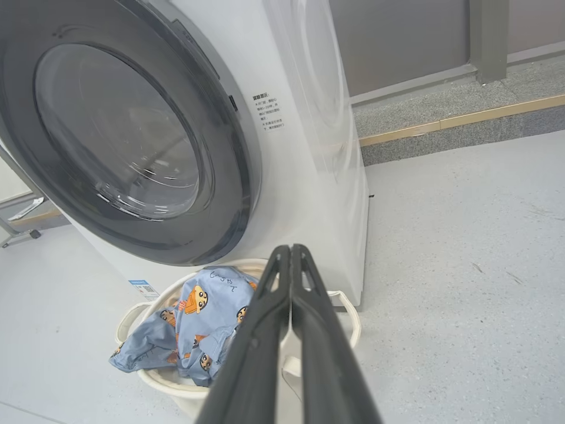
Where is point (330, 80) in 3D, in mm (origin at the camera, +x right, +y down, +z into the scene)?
(93, -257, 561)

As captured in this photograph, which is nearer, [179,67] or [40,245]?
[179,67]

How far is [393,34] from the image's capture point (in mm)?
1094

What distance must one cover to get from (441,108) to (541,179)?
41.2cm

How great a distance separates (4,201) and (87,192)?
2.150 metres

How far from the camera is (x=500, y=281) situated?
0.569 m

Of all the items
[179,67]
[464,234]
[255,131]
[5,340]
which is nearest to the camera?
[179,67]

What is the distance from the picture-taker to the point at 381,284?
66.1cm

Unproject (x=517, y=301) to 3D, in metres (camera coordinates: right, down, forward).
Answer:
(0.448, 0.171, 0.528)

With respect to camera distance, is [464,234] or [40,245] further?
[40,245]

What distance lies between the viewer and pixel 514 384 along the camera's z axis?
426mm

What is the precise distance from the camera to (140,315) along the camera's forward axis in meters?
0.692

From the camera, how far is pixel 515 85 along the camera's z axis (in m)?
0.947

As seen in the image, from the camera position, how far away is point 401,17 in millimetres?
1056

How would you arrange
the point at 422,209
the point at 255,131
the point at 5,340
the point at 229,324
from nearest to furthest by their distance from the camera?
the point at 255,131 → the point at 229,324 → the point at 422,209 → the point at 5,340

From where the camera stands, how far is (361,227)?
716 mm

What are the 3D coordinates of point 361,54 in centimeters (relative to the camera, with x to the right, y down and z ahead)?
(32.1, -64.3, 115.7)

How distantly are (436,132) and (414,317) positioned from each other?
67.9cm

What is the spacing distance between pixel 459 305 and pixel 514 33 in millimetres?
1043

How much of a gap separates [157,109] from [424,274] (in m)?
0.629

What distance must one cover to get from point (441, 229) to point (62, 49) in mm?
845

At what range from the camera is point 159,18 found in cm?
30.2

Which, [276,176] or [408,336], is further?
[408,336]
